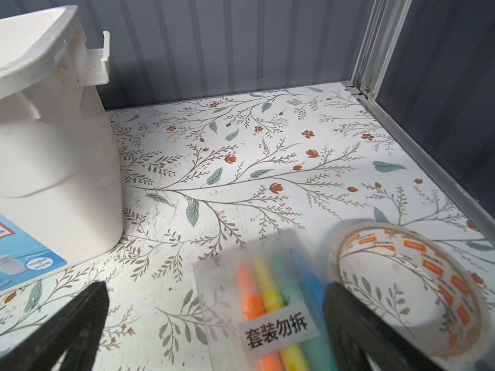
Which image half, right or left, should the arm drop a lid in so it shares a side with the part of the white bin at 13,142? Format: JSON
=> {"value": "left"}
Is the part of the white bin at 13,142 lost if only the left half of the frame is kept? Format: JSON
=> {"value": "no"}
